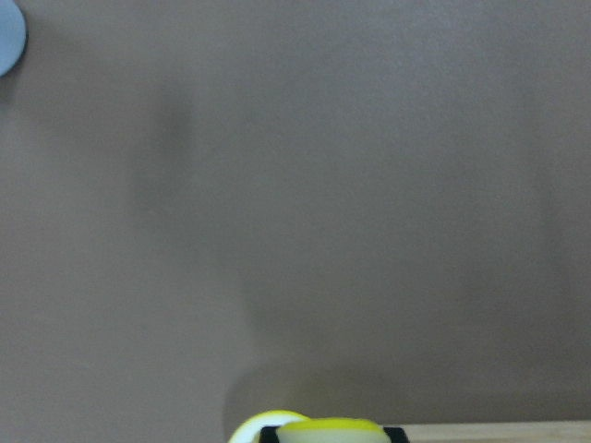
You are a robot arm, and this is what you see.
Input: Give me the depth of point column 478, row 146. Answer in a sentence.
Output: The range from the camera to point column 478, row 146 is 0.226 metres.
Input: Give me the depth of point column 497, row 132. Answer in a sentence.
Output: The range from the camera to point column 497, row 132 is 0.226 metres.
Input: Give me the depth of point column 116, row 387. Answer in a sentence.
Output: The range from the camera to point column 116, row 387 is 0.235 metres.
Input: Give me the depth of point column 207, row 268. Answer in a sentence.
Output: The range from the camera to point column 207, row 268 is 0.236 metres.
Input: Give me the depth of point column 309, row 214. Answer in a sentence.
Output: The range from the camera to point column 309, row 214 is 0.233 metres.
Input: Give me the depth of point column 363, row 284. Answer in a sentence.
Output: The range from the camera to point column 363, row 284 is 0.225 metres.
